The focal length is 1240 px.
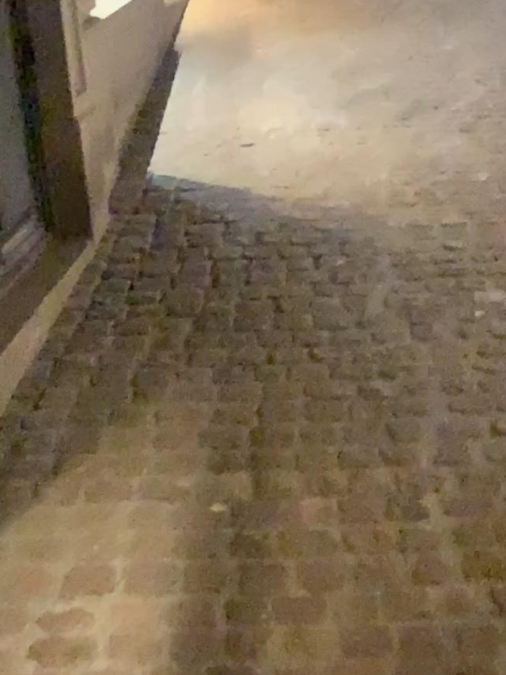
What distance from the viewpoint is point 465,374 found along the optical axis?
2.95 metres

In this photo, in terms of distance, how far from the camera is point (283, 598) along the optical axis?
2153 mm

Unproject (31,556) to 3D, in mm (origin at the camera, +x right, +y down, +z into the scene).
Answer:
(-413, 409, 2320)

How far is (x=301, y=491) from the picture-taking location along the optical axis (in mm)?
2479

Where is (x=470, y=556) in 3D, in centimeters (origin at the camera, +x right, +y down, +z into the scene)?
(40, 40, 223)

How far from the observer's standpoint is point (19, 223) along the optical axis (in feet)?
11.3

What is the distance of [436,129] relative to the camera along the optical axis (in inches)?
194

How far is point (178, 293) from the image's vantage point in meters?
3.52

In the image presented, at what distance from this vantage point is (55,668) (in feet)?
6.58

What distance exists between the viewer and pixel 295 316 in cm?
333

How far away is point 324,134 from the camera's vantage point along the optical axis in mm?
4897
